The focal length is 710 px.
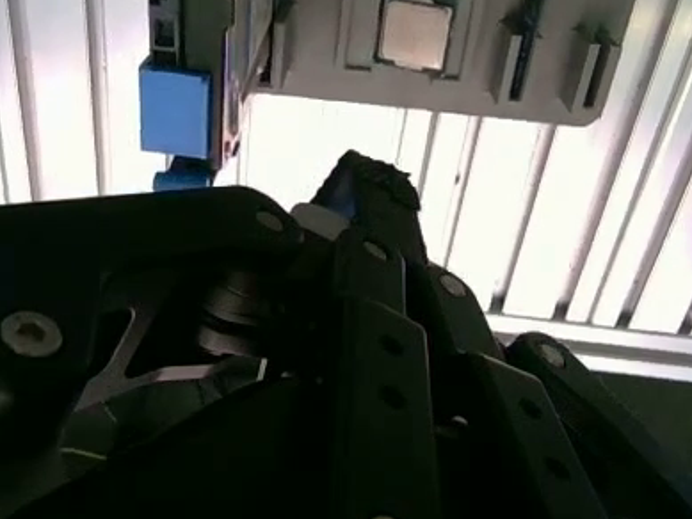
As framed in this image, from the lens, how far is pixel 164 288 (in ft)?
0.322

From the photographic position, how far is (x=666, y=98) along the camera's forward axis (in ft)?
1.200

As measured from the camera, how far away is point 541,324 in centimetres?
44.8

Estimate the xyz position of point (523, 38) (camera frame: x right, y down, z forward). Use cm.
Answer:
(8.1, -10.2, 32.3)

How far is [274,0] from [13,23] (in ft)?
0.469

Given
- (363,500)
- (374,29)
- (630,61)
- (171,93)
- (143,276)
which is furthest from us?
(630,61)

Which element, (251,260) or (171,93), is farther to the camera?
(171,93)

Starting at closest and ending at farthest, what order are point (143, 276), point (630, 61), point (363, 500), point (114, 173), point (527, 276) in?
point (363, 500) < point (143, 276) < point (630, 61) < point (114, 173) < point (527, 276)

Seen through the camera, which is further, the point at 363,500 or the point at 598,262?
the point at 598,262

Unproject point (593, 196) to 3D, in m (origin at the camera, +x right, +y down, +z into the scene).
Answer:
(0.138, -0.036, 0.399)

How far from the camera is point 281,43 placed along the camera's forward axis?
311mm

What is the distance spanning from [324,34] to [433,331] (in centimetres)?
25.6

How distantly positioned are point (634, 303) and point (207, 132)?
0.324 metres

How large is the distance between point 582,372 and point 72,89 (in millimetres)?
331

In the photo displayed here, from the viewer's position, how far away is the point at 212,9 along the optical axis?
0.194 meters

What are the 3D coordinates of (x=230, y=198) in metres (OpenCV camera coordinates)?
(-0.018, -0.010, 0.111)

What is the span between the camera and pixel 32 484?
69mm

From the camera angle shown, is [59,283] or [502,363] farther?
[502,363]

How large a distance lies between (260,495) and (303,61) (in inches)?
11.92

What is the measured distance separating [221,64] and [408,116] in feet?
0.616

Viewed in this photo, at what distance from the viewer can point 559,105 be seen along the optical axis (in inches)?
14.12

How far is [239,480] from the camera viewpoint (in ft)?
0.238

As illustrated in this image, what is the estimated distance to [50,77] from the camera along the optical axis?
36.8 cm
